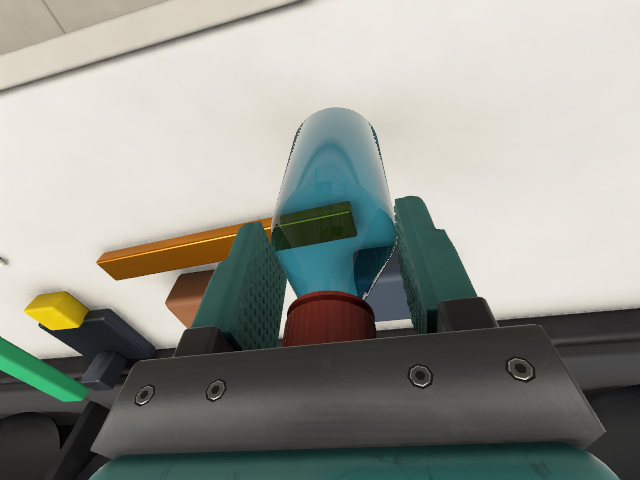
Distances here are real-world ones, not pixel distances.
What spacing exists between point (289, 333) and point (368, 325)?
2.4 centimetres

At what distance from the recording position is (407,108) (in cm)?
22.9

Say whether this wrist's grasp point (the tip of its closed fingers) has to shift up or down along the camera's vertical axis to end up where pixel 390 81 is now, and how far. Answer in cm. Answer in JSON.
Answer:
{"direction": "up", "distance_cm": 11.8}

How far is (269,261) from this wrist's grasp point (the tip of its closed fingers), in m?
0.029

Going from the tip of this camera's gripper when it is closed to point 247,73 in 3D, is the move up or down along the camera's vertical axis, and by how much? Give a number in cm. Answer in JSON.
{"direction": "up", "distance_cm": 12.4}

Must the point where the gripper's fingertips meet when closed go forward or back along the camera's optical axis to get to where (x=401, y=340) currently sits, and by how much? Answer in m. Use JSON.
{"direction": "back", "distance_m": 0.068}

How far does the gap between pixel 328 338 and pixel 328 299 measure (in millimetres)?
14

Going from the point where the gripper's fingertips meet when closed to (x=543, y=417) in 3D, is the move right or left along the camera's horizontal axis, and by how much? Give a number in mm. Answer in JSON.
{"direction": "right", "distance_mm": 30}

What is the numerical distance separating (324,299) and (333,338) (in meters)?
0.015

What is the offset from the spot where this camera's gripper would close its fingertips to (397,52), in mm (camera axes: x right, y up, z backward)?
(48, 132, -74)

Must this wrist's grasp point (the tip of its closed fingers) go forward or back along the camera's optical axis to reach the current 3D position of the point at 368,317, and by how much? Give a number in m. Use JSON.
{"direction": "back", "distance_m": 0.039}

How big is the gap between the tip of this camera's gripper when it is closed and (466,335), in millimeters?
76

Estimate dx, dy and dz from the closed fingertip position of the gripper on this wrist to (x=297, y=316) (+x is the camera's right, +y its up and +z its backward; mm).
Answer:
(-13, -21, 42)

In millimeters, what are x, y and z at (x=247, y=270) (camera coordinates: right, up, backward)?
(-25, -11, -103)

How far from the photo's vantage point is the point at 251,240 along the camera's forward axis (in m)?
0.115

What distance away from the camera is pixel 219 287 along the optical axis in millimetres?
98

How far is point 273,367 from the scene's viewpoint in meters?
0.065

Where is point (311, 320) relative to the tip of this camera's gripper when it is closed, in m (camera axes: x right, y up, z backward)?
(-0.009, -0.022, 0.046)

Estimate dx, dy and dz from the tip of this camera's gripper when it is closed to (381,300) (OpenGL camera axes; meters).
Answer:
(0.059, -0.062, -0.180)

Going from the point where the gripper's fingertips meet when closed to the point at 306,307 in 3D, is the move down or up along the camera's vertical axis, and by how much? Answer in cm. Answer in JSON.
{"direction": "down", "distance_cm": 1.9}
